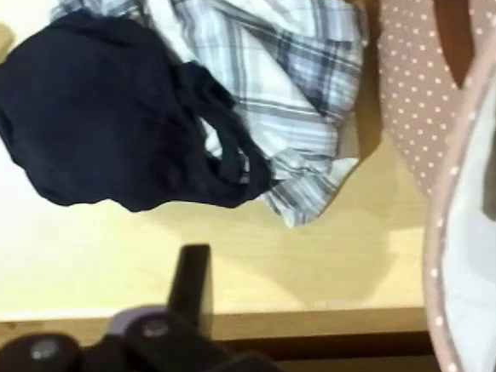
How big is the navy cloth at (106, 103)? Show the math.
True span ≈ 22.2 cm
Opposite edges: (57, 20), (165, 203)
Span in pixels = √((165 - 57)² + (203 - 20)²) = 212 px
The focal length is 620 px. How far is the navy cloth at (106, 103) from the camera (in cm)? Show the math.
Distance from the camera = focal length · true span / span in pixels = 620 · 22.2 / 212 = 64.9 cm
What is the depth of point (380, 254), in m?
0.743
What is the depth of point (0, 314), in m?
0.839
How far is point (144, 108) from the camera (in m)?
0.641
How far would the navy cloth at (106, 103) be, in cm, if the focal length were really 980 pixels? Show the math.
Distance from the camera = focal length · true span / span in pixels = 980 · 22.2 / 212 = 102.6 cm
